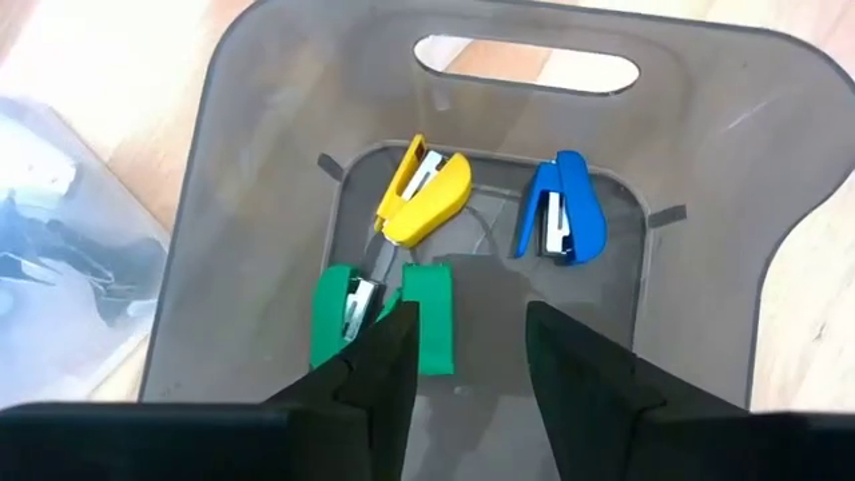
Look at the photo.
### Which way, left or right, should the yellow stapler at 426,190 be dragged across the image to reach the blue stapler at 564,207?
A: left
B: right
B: right

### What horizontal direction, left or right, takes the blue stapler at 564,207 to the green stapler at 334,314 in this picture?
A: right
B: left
B: left

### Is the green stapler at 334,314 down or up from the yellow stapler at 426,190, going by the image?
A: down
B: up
A: down

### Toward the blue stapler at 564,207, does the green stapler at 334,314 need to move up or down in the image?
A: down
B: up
B: up

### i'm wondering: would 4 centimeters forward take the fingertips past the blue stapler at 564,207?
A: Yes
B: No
B: No

